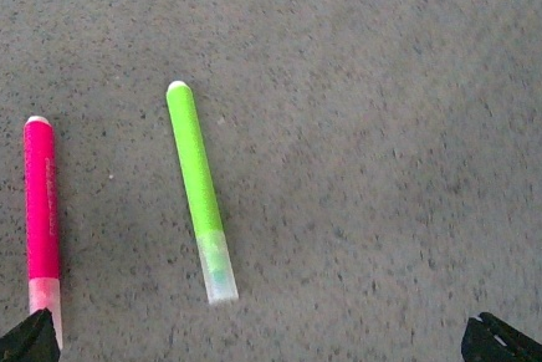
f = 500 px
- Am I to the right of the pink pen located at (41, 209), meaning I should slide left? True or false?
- True.
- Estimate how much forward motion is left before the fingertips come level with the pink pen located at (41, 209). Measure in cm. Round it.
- Still 15 cm.
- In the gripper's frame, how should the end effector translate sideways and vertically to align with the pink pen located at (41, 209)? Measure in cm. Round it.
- You'd move 10 cm left and 6 cm down.
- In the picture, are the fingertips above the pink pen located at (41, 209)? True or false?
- False.
